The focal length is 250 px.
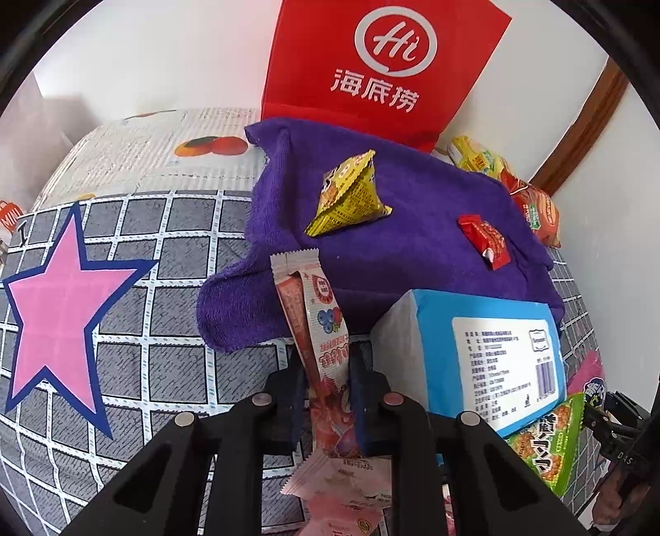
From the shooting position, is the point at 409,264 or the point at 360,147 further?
the point at 360,147

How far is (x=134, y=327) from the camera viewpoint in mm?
124

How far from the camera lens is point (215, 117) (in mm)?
263

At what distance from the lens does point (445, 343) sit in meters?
0.107

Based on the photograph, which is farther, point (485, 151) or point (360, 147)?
point (485, 151)

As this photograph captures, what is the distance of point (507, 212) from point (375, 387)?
1.128 feet

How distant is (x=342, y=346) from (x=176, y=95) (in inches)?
15.67

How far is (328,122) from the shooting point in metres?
0.238

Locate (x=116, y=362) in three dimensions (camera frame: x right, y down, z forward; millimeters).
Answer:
(-126, 46, 110)

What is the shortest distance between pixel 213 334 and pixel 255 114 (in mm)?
312

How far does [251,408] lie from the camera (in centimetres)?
7.2

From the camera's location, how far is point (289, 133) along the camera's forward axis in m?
0.210

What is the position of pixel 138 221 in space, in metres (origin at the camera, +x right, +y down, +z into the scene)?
(-0.147, -0.051, 0.156)

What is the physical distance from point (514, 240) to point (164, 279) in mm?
393

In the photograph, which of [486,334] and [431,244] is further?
[431,244]

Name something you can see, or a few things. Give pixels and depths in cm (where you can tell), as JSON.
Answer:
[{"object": "pink star", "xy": [57, 305]}, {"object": "small red wrapped sweet", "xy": [485, 241], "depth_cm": 23.0}, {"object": "rumpled purple terry towel", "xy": [412, 247], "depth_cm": 21.4}, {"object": "yellow pyramid-shaped foil packet", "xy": [351, 193], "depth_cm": 16.5}, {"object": "white logo", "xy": [380, 69]}]

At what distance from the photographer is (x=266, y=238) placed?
0.134 meters

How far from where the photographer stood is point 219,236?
0.558ft
